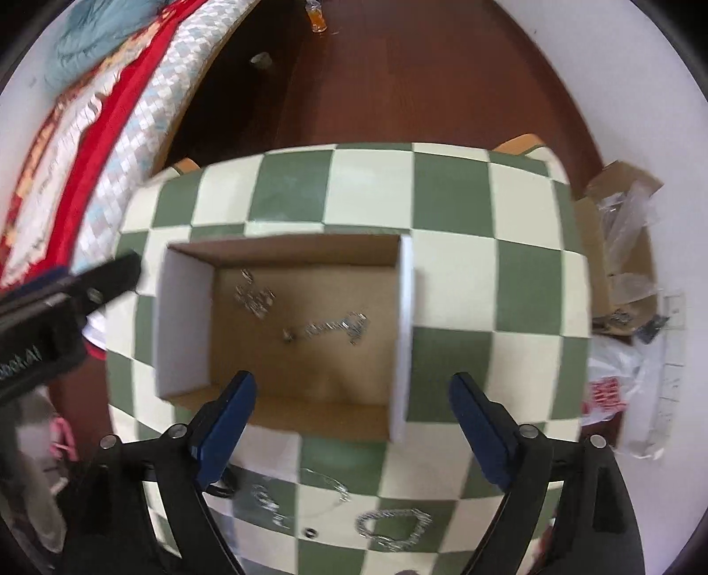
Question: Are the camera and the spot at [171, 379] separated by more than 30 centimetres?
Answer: Nope.

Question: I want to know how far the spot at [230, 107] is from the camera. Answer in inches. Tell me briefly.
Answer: Looking through the camera, the spot at [230, 107] is about 31.3 inches away.

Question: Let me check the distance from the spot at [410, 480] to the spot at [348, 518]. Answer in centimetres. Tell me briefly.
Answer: Straight-line distance, the spot at [410, 480] to the spot at [348, 518]: 7.4 centimetres.

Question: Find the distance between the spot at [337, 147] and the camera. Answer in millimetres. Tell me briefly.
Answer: Seen from the camera, the spot at [337, 147] lies at a depth of 235 millimetres.

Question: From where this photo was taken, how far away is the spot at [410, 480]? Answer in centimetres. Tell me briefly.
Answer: Relative to the camera, the spot at [410, 480] sits at a depth of 19.8 centimetres.

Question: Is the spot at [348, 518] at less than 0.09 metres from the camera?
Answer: Nope.

